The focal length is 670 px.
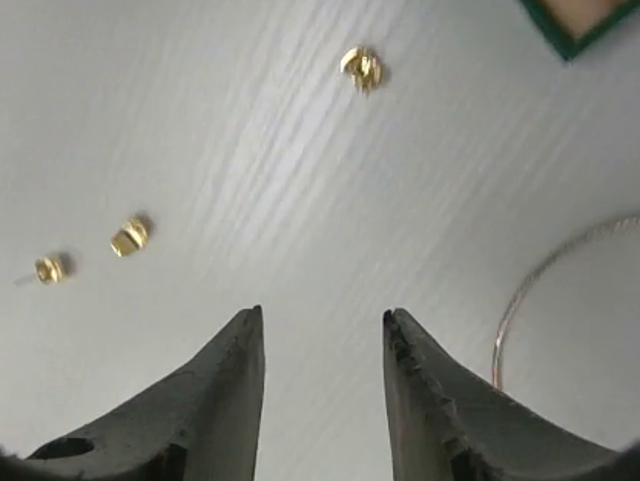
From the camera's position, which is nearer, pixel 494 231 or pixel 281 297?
pixel 494 231

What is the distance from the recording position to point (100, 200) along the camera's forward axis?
0.819 feet

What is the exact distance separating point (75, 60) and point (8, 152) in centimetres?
5.0

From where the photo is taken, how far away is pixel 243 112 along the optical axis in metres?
0.221

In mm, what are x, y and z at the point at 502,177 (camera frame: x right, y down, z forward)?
(54, -19, 197)

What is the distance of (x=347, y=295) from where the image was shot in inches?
8.83

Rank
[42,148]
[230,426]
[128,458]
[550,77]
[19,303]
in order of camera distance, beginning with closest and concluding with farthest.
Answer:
[128,458], [230,426], [550,77], [42,148], [19,303]

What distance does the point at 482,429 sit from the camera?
80 mm

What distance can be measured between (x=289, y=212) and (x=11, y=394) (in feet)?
0.536

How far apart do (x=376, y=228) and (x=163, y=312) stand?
0.092m

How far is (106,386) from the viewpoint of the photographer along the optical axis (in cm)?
27.3

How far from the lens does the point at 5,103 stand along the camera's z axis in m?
0.253

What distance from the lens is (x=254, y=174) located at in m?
0.225

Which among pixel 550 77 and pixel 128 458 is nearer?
pixel 128 458

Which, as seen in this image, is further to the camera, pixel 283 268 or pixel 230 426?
pixel 283 268

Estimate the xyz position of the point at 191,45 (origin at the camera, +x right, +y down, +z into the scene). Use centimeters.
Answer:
(-4.3, -6.5, 22.1)

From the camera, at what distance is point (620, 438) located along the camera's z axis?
0.205m

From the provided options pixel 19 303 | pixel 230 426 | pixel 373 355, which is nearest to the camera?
pixel 230 426

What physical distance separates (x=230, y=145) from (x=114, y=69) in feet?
0.167

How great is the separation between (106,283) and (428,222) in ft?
0.425

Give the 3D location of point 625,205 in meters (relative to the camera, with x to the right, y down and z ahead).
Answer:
(0.087, -0.010, 0.187)

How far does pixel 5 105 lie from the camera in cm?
25.4

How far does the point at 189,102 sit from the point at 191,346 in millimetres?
91
